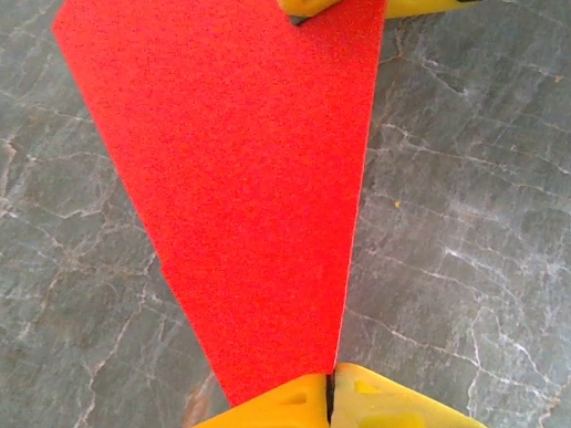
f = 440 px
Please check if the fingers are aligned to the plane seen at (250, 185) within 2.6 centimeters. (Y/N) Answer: N
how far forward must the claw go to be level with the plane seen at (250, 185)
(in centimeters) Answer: 4.8 centimeters
